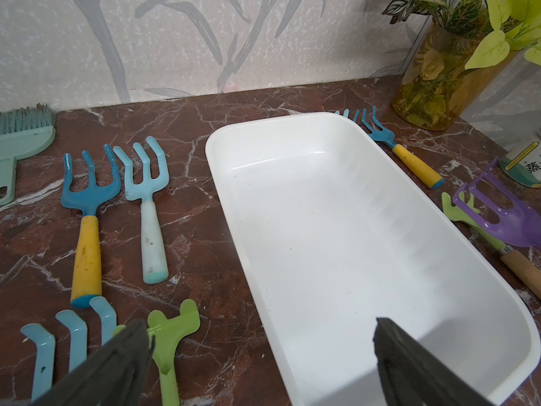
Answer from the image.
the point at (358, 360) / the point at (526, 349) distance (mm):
140
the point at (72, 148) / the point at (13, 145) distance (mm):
76
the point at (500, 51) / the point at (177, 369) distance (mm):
579
